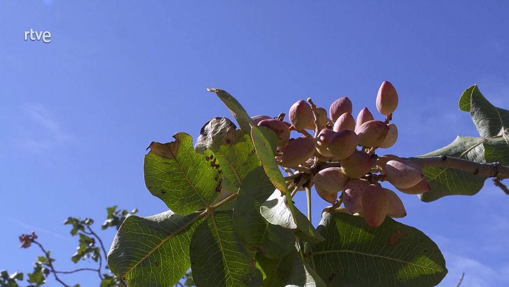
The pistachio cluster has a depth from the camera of 417 mm.
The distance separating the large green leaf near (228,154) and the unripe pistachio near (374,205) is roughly 82 mm.
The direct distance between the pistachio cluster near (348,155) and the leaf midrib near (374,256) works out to 57 mm.
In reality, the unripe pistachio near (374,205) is 13 mm wide.
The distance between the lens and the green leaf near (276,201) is 391 mm.
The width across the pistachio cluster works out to 96 mm.
